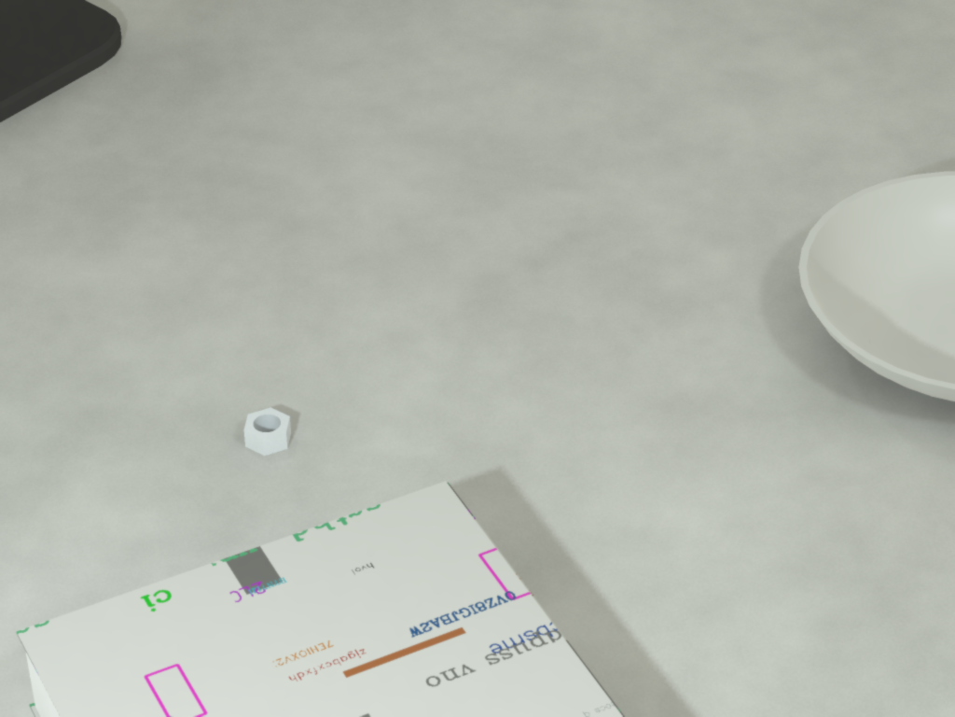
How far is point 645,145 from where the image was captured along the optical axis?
1126mm

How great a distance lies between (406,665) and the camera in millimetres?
837

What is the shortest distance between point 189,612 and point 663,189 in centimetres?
33.8

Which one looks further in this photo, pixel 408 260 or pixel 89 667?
pixel 408 260

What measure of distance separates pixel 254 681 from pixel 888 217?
1.180 ft

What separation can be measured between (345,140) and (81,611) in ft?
1.103

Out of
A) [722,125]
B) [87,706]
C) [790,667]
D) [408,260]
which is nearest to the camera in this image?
[87,706]

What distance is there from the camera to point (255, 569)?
0.872m

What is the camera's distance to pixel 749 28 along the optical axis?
1199 mm

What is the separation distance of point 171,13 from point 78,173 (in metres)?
0.132

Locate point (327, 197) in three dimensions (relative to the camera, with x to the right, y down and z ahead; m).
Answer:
(-0.064, -0.068, 1.100)

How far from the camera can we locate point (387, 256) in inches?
42.00

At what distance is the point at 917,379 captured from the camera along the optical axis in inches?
37.51

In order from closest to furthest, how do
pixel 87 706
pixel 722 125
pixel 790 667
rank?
pixel 87 706 < pixel 790 667 < pixel 722 125

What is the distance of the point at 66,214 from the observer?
1093mm

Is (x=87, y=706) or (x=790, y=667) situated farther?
(x=790, y=667)

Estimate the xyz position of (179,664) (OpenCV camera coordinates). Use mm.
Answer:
(-97, 99, 839)

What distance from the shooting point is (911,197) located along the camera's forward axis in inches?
41.40

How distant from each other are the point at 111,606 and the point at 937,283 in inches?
14.72

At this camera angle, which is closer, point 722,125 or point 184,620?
point 184,620

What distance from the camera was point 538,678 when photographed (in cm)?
83.1

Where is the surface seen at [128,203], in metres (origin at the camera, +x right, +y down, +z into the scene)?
(-0.148, -0.066, 1.099)
